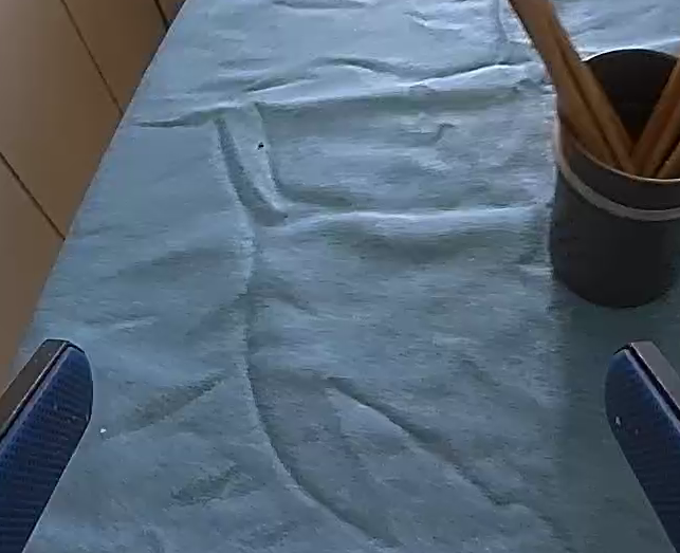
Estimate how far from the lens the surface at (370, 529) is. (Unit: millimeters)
Approximately 273 mm.

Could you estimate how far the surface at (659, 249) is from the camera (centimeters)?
26.0 cm, roughly.

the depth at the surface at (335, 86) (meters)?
0.442 m from the camera.

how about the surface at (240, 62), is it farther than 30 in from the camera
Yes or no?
no

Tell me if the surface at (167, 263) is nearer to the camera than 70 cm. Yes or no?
yes

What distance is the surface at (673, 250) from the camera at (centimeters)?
It's 26.4 cm away.

